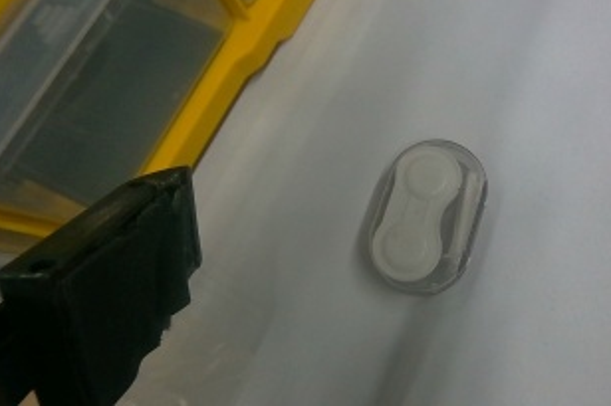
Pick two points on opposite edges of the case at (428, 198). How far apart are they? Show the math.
Actual size ≈ 6.5 cm
Edges: (400, 291), (446, 141)
Size in the image = √((446 - 400)² + (291 - 141)²) = 157 px
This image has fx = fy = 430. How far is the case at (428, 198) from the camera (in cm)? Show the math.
Distance = focal length × actual size / size in the image = 430 × 6.5 / 157 = 17.8 cm
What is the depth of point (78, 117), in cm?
15.1
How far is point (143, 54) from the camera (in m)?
0.17
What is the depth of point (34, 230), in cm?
14.7
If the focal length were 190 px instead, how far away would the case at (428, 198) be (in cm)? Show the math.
Distance = focal length × actual size / size in the image = 190 × 6.5 / 157 = 7.9 cm
